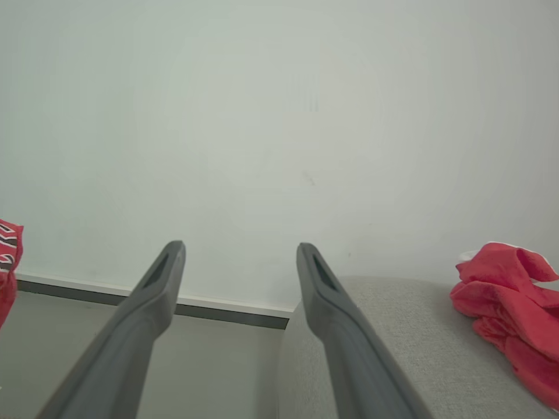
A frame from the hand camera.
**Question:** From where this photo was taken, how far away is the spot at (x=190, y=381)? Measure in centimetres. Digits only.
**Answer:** 59.2

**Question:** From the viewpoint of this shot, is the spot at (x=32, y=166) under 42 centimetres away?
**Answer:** No

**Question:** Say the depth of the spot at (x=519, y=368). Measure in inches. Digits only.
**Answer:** 11.2

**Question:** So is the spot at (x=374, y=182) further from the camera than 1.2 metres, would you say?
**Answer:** No

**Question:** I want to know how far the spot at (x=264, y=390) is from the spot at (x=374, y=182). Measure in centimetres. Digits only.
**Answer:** 53.4

